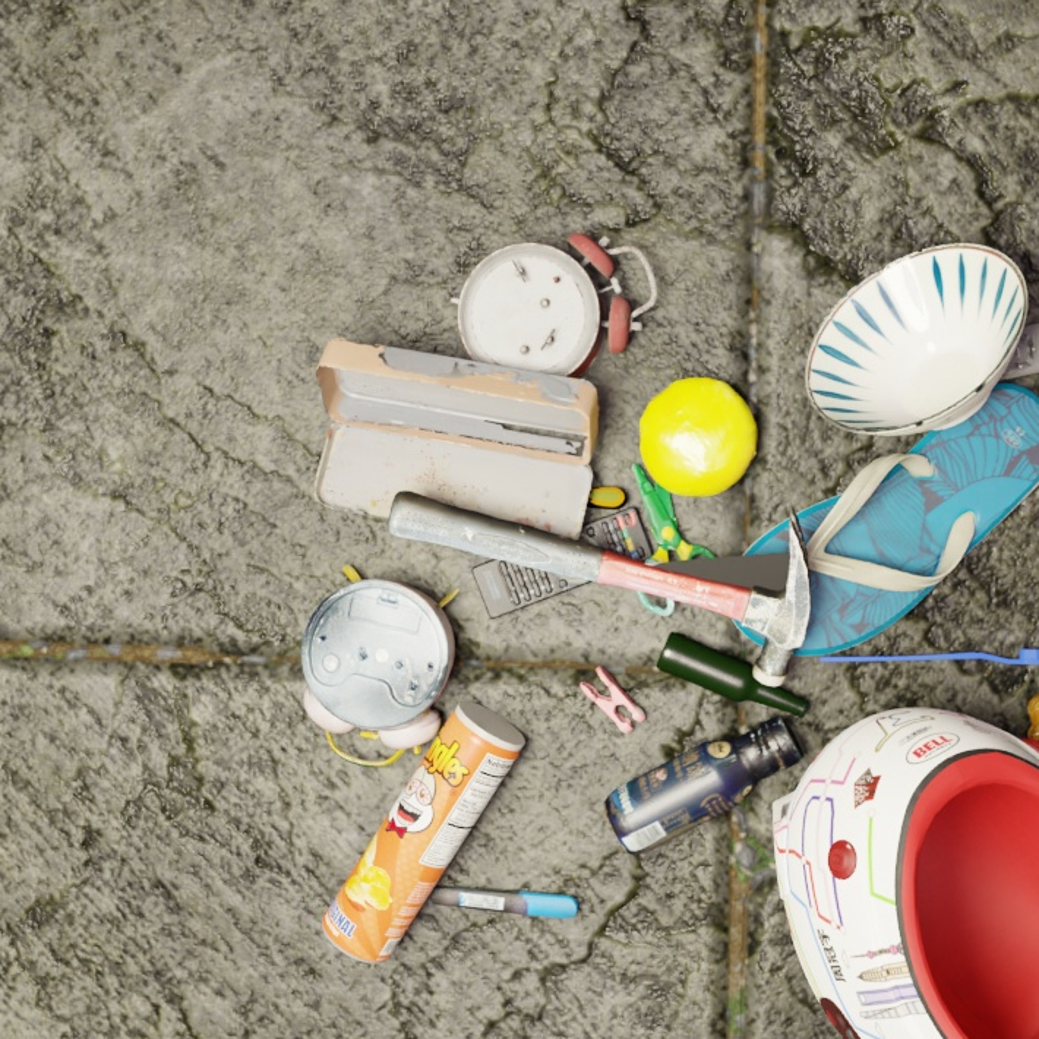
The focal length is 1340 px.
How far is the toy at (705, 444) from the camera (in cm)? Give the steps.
Edge pixels: (698, 376), (698, 497)
Actual size across the view ~ 9.5 cm
Apparent size = 497 - 376 = 121 px
Distance from the camera = focal length * actual size / apparent size = 1340 * 9.5 / 121 = 105.2 cm
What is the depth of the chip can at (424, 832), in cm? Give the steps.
Edge pixels: (496, 713), (345, 954)
Actual size across the view ~ 22.7 cm
Apparent size = sqrt((496 - 345)**2 + (954 - 713)**2) = 284 px
Distance from the camera = focal length * actual size / apparent size = 1340 * 22.7 / 284 = 107.1 cm
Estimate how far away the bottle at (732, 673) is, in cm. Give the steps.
Edge pixels: (663, 648), (807, 711)
Actual size across the view ~ 12.4 cm
Apparent size = sqrt((807 - 663)**2 + (711 - 648)**2) = 157 px
Distance from the camera = focal length * actual size / apparent size = 1340 * 12.4 / 157 = 105.8 cm
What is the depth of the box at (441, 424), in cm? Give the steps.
Edge pixels: (322, 397), (598, 441)
Actual size across the view ~ 21.5 cm
Apparent size = sqrt((598 - 322)**2 + (441 - 397)**2) = 279 px
Distance from the camera = focal length * actual size / apparent size = 1340 * 21.5 / 279 = 103.3 cm
